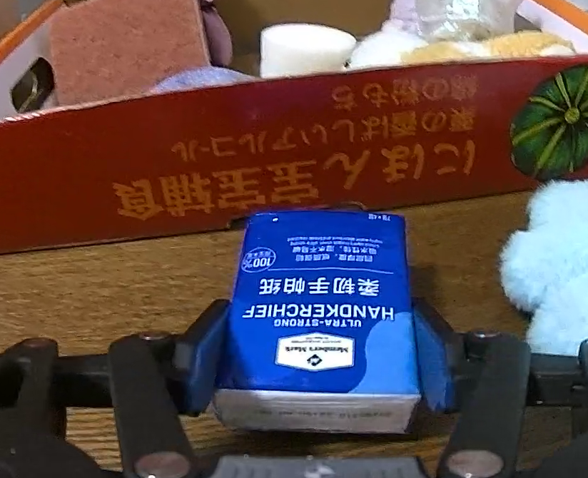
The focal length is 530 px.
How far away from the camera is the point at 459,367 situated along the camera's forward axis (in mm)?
103

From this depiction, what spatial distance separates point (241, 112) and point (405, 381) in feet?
0.38

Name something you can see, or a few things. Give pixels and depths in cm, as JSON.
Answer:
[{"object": "orange cardboard box", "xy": [253, 167], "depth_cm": 21.2}, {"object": "pink sponge", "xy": [128, 38], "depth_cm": 29.8}, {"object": "blue handkerchief tissue pack", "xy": [321, 309], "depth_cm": 14.4}]

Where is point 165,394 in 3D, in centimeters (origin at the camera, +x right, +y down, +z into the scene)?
(-2.1, 2.6, 8.4)

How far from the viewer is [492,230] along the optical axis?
21.9cm

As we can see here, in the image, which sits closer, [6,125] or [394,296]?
[394,296]

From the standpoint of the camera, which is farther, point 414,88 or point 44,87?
point 44,87

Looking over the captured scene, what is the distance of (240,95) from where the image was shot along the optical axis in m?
0.19

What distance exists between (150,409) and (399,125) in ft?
0.52

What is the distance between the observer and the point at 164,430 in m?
0.07

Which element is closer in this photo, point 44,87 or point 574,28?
point 574,28

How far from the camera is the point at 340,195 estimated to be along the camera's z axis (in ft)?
0.74

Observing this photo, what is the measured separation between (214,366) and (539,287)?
0.351 ft

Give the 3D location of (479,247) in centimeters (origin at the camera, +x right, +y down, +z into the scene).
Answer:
(7.6, 0.4, 21.1)

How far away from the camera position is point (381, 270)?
15.5 centimetres

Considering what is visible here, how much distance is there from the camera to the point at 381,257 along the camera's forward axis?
0.520ft

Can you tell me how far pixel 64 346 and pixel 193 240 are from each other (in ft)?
0.24

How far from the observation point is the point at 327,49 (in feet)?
1.01
